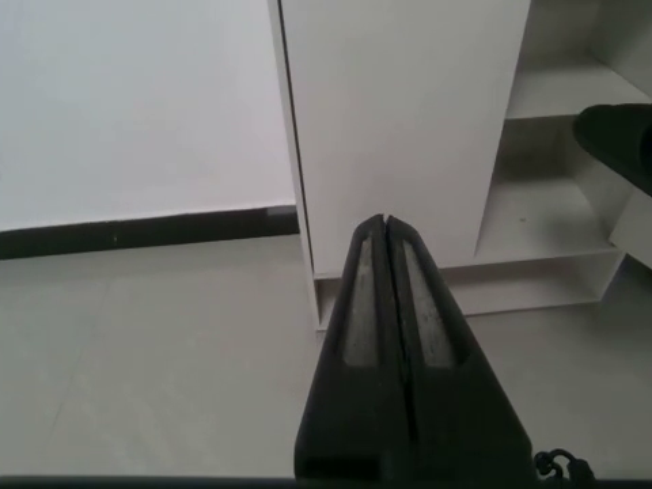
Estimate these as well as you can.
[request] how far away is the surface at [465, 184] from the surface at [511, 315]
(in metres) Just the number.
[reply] 0.283
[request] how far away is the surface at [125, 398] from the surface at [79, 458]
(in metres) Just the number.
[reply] 0.084
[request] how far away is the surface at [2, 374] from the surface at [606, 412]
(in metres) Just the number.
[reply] 0.836
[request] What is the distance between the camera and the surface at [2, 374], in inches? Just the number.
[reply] 25.0
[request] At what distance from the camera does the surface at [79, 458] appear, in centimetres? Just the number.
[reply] 54.9
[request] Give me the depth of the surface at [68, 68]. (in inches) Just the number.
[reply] 23.4
